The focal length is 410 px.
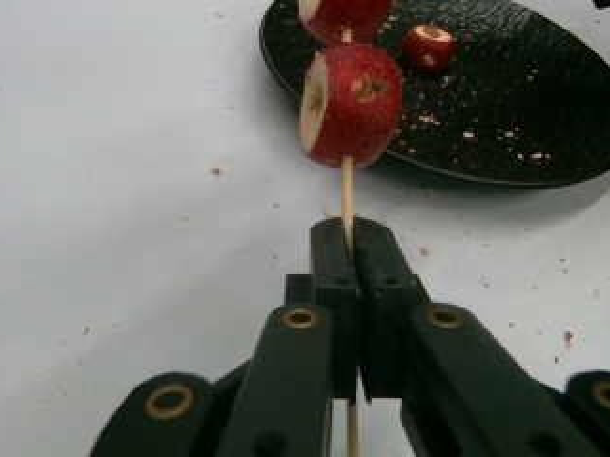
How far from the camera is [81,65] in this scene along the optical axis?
0.218m

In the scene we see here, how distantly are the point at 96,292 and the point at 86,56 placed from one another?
151mm

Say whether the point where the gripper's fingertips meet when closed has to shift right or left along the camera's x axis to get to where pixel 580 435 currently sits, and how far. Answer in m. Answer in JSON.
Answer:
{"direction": "right", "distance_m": 0.022}

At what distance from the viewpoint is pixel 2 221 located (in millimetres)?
153

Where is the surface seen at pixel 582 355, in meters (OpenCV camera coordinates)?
(0.101, 0.046, 0.150)

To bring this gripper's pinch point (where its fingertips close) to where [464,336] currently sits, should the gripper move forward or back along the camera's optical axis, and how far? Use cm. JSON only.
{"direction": "back", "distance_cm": 4.7}

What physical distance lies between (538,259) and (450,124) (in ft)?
0.261

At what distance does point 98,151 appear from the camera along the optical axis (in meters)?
0.181

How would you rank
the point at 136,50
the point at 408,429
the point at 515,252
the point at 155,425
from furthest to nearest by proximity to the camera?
the point at 136,50
the point at 515,252
the point at 408,429
the point at 155,425

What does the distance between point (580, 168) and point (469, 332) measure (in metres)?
0.159

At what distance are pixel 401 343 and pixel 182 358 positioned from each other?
8.1cm

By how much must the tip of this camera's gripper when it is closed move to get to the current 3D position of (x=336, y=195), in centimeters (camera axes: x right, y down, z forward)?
(0.4, -2.1, 7.1)

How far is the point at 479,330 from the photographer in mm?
67

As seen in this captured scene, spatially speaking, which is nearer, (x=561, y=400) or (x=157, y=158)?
(x=561, y=400)

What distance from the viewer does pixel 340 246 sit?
0.309 ft

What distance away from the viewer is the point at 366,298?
8.2 cm

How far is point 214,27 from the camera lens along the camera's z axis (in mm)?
260

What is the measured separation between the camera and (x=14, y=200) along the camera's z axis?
0.522ft

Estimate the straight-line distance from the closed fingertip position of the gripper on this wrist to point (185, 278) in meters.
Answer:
0.065

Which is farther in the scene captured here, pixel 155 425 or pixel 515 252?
pixel 515 252

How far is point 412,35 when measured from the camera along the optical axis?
23.4 centimetres

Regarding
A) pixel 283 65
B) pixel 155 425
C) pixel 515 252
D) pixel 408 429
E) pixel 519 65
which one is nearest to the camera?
pixel 155 425

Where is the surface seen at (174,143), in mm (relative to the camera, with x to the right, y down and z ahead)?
(-60, -39, 190)

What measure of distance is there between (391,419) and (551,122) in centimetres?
18.3

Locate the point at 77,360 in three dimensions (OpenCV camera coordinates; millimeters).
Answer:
(-70, 41, 126)

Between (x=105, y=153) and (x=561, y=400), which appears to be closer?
(x=561, y=400)
